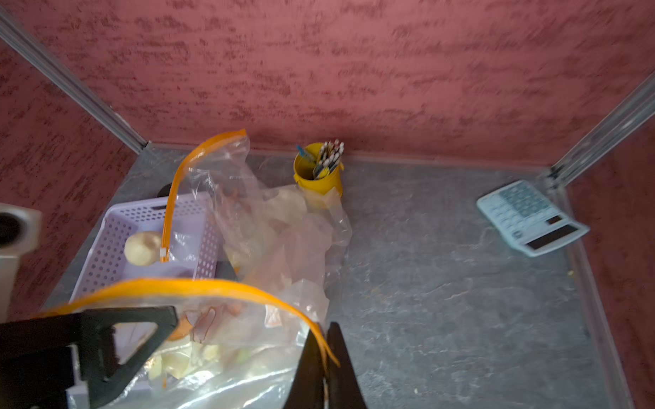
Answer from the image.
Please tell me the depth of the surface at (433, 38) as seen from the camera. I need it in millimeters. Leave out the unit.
383

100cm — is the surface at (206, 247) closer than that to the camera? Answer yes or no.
Yes

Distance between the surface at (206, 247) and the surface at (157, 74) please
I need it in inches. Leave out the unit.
15.3

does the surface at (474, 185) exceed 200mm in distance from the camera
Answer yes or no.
Yes

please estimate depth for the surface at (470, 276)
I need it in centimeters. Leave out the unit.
46.6

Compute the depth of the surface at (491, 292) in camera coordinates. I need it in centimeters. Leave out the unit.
44.9

